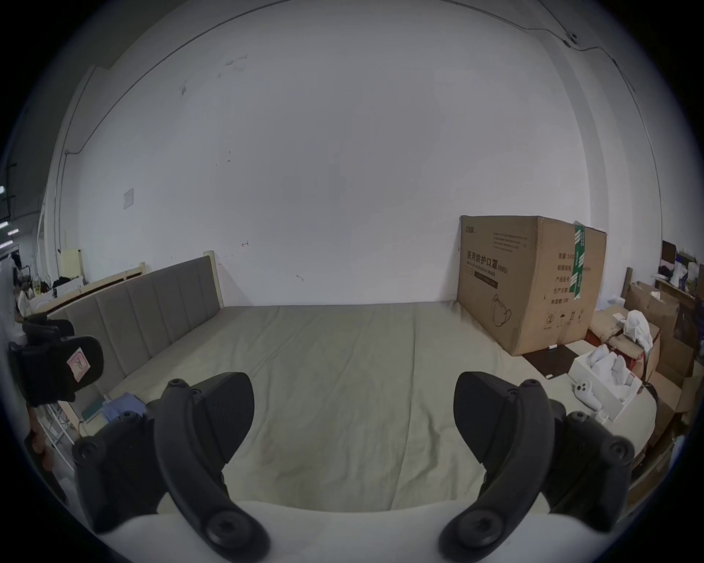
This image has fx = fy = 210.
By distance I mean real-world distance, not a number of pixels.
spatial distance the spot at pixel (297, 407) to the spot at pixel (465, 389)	512 millimeters
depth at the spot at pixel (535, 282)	504 millimeters
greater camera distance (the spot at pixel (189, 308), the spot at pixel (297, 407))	The spot at pixel (189, 308)
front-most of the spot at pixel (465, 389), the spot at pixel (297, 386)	The spot at pixel (465, 389)
